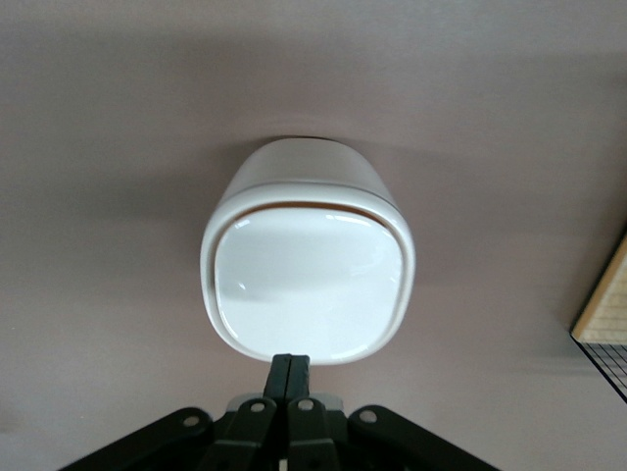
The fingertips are 21cm off the tabletop.
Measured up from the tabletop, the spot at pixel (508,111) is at 0cm.
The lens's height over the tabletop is 32cm.
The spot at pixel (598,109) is 0cm above the tabletop.
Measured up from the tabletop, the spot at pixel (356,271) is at 14cm.
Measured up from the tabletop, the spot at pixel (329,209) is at 14cm.
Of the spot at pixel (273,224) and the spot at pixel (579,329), the spot at pixel (579,329) is lower.
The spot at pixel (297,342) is 14cm above the tabletop.
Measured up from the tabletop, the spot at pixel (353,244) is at 14cm.
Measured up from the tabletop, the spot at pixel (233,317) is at 14cm.
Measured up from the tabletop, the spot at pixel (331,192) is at 13cm.
